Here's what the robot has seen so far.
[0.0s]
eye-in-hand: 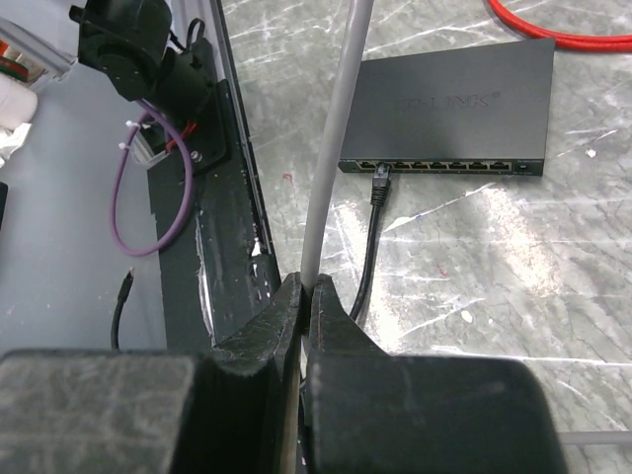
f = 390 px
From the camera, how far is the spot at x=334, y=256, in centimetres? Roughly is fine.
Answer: Around 33 centimeters
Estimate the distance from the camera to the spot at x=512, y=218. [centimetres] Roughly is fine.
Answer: Around 28 centimeters
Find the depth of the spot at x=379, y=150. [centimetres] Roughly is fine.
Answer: Around 31 centimeters
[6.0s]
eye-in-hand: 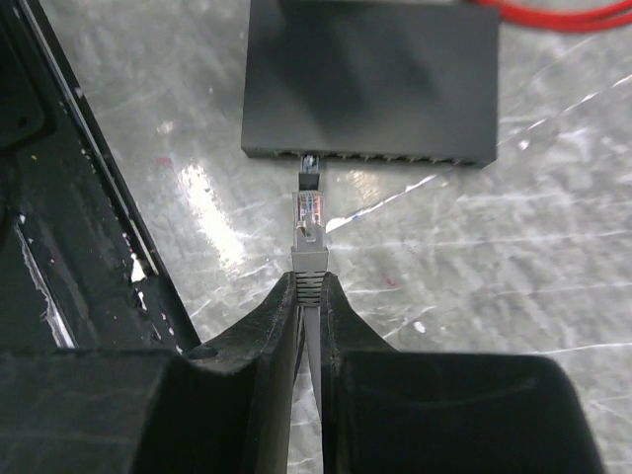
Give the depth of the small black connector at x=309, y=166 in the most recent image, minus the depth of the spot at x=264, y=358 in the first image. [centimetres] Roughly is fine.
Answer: 18 centimeters
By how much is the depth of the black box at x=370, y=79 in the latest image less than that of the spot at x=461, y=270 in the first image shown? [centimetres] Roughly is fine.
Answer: 4 centimeters
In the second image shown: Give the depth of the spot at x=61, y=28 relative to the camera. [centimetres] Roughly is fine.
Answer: Around 27 centimeters
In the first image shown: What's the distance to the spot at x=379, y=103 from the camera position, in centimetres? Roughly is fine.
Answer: Around 33 centimeters
